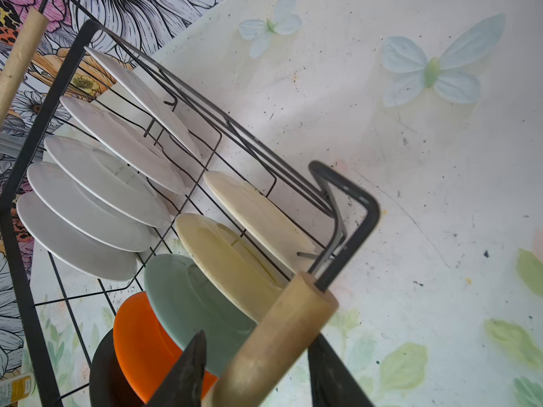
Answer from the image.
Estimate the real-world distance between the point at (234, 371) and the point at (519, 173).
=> 282 millimetres
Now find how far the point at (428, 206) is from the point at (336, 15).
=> 263 millimetres
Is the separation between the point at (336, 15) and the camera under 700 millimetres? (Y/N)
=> Y
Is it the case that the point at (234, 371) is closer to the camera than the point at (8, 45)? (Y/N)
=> Y
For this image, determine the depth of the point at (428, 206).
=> 240 millimetres
